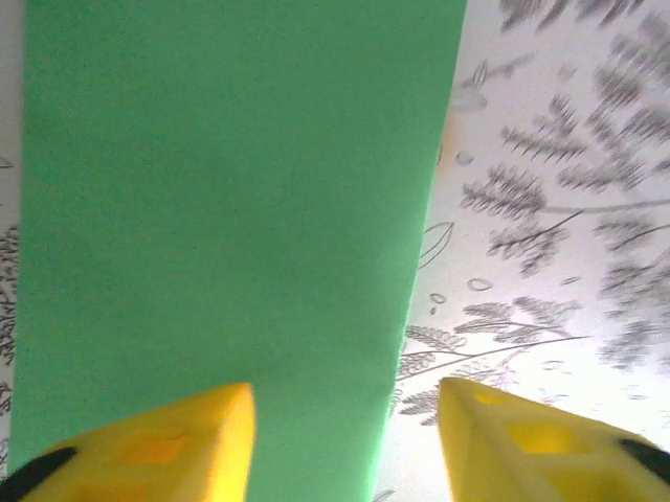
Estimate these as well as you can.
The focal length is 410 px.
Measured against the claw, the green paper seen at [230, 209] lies left.
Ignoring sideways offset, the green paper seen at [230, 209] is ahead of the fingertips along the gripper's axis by 3.2 centimeters.
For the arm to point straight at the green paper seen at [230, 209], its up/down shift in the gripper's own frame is 3.5 centimeters up.
